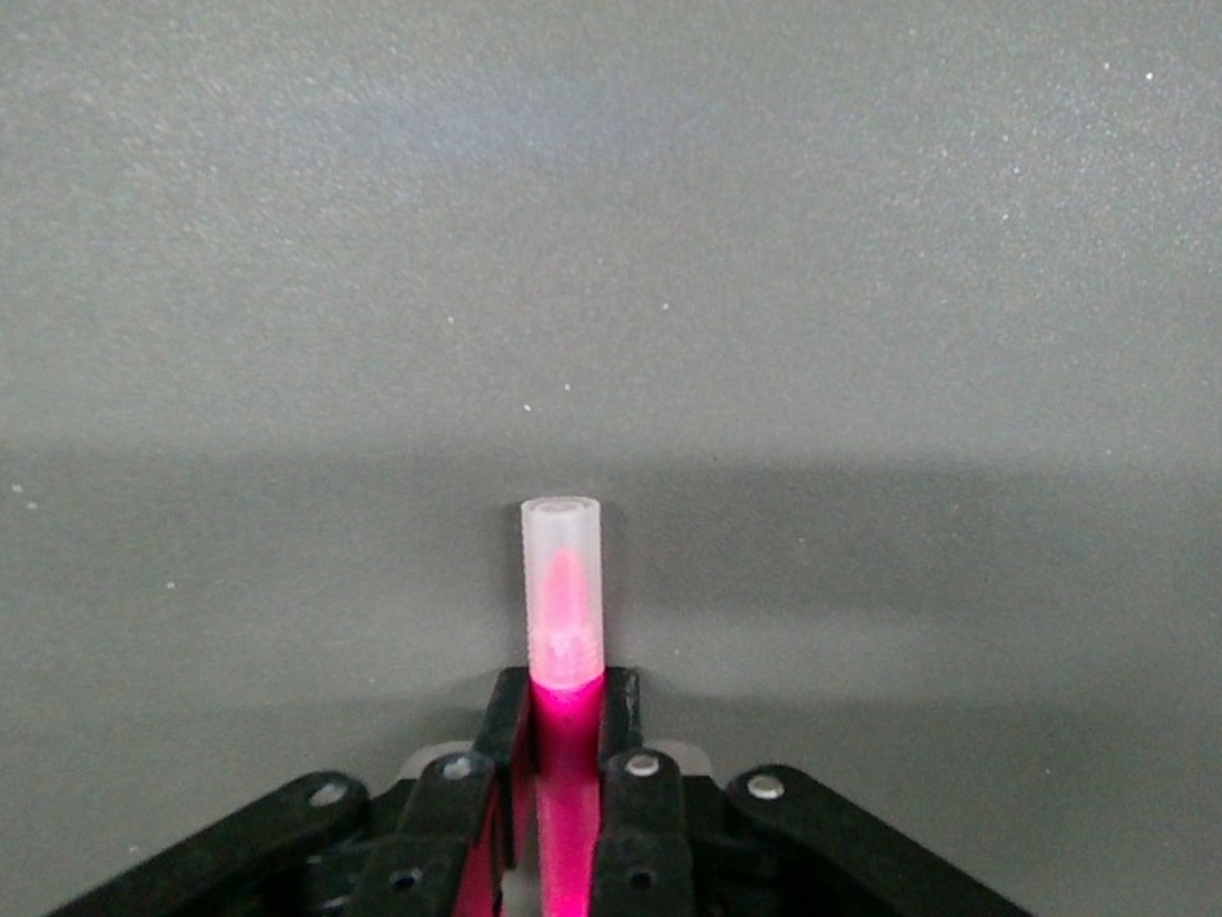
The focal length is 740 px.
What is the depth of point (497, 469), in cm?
14.9
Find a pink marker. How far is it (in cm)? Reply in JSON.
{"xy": [562, 543], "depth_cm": 13.9}
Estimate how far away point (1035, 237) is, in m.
0.145
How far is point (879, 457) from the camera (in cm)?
15.2
